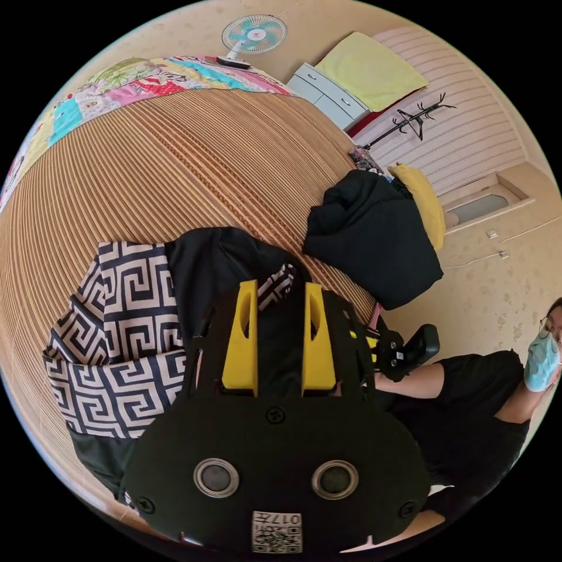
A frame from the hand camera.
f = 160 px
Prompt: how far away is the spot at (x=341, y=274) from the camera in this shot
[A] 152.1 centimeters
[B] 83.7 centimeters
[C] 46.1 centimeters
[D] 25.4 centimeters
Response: [C] 46.1 centimeters

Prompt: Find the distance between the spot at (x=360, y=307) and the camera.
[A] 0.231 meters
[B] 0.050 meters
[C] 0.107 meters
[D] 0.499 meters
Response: [D] 0.499 meters

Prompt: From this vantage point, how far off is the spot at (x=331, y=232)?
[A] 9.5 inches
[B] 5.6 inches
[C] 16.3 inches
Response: [C] 16.3 inches

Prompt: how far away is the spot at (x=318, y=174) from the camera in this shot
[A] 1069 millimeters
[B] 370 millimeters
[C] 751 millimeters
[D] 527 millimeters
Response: [D] 527 millimeters

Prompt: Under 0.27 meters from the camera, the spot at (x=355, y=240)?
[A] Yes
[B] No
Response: [B] No

